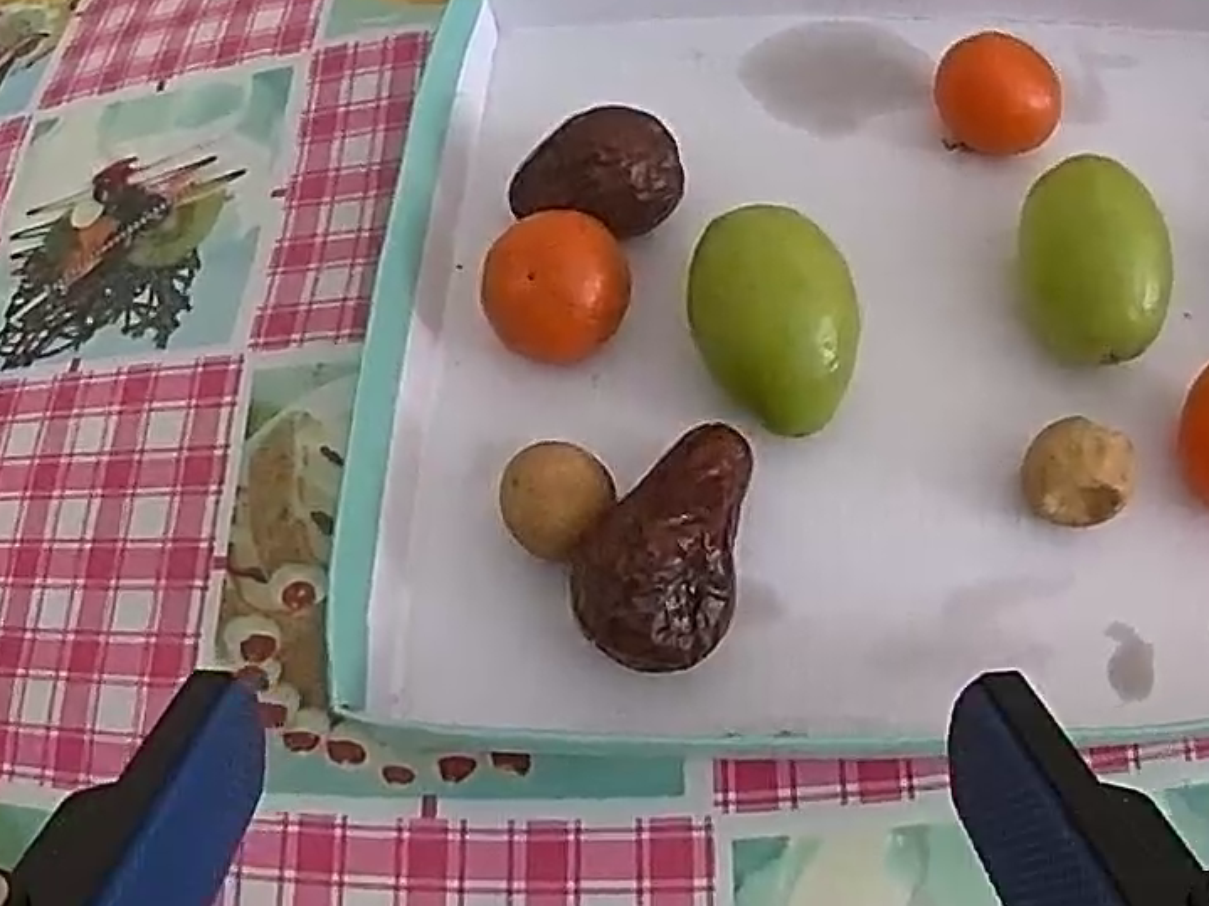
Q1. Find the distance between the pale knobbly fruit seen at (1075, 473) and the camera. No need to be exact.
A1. Close to 8 inches.

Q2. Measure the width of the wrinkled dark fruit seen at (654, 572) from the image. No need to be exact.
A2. roughly 1 inch

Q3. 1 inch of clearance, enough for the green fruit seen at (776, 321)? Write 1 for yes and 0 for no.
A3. 0

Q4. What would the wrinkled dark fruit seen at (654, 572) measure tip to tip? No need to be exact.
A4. Probably 2 inches.

